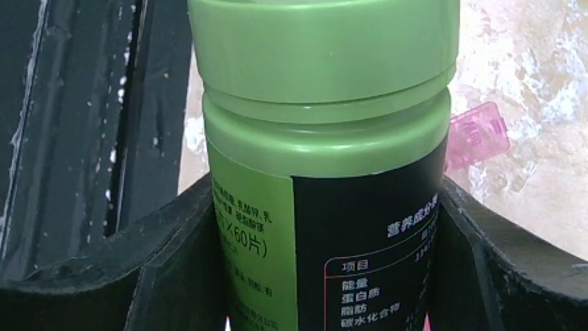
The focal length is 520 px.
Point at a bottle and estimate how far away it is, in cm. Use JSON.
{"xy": [327, 52], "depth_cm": 7.6}
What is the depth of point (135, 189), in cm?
32.1
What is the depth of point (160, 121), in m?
0.333
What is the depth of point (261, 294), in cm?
10.1
